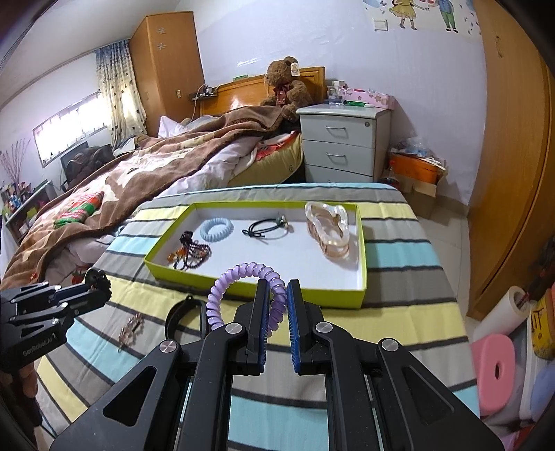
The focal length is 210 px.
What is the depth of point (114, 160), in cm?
141.9
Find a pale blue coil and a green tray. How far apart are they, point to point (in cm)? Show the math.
Pale blue coil: pixel (217, 228), depth ≈ 33.8 cm
Green tray: pixel (322, 295), depth ≈ 19.3 cm
Difference across the image ≈ 15.4 cm
Depth difference = 33.8 - 19.3 = 14.5 cm
Distance = √(difference across the image² + depth difference²) = √(15.4² + 14.5²) = 21.2 cm
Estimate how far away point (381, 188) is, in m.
0.38
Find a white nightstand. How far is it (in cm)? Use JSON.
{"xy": [342, 142], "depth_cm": 90.6}
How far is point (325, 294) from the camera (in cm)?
19.2
